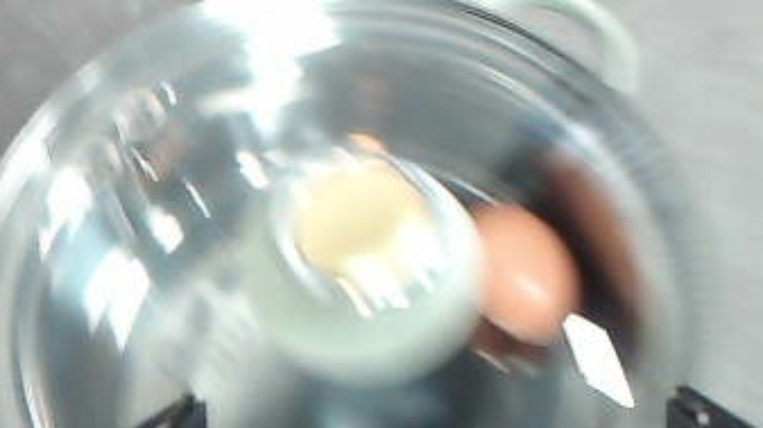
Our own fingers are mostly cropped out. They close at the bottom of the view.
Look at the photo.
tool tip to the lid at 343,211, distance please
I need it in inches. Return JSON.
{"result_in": 6}
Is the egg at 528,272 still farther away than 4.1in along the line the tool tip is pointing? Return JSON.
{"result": true}
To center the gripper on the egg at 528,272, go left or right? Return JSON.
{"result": "right"}
